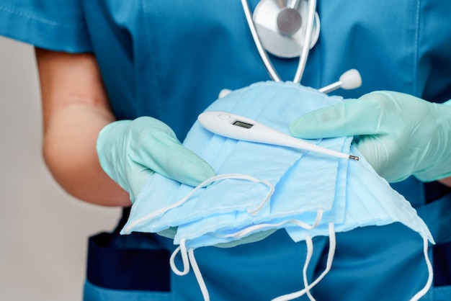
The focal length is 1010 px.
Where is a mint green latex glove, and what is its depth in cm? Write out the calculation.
Pixel: (147, 154)
Edges: (96, 144), (213, 171)
Size in the image = √((213 - 96)² + (171 - 144)²) = 120 px
Physical size ≈ 9.4 cm
Depth = focal length · physical size / size in the image = 1010 · 9.4 / 120 = 79.1 cm
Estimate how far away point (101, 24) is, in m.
0.920
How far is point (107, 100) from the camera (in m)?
1.000
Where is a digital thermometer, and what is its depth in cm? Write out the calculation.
Pixel: (258, 132)
Edges: (197, 117), (357, 160)
Size in the image = √((357 - 197)² + (160 - 117)²) = 166 px
Physical size ≈ 12.4 cm
Depth = focal length · physical size / size in the image = 1010 · 12.4 / 166 = 75.4 cm
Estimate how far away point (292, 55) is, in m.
0.853
